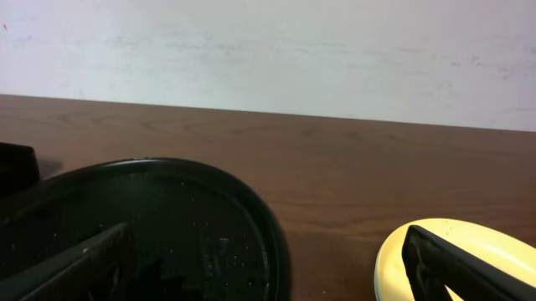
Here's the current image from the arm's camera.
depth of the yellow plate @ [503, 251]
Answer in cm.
24.9 centimeters.
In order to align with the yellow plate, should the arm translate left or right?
Right.
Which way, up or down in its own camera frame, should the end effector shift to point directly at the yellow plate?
Down.
